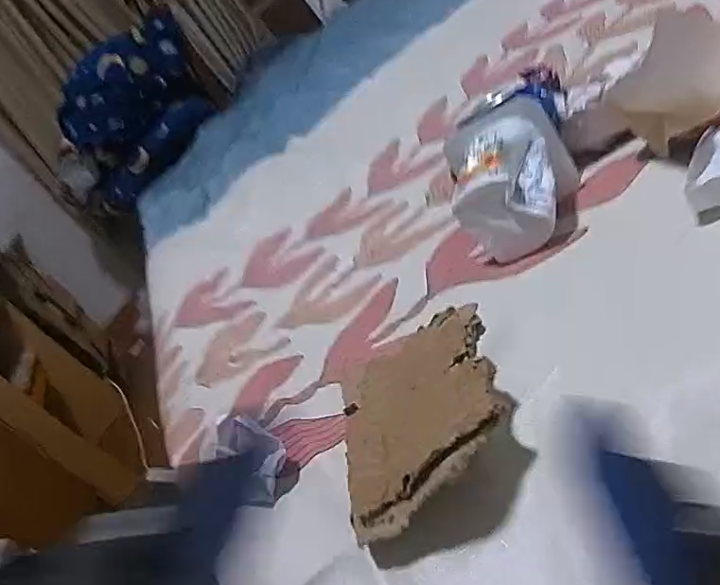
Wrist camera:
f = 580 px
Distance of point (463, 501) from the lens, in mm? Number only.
180

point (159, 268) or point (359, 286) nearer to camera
point (359, 286)

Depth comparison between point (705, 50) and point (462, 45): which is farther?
point (462, 45)

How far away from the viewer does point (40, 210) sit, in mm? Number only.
2307

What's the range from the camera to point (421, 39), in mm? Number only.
815

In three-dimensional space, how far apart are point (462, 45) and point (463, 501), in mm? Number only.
619

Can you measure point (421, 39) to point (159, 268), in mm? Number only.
502

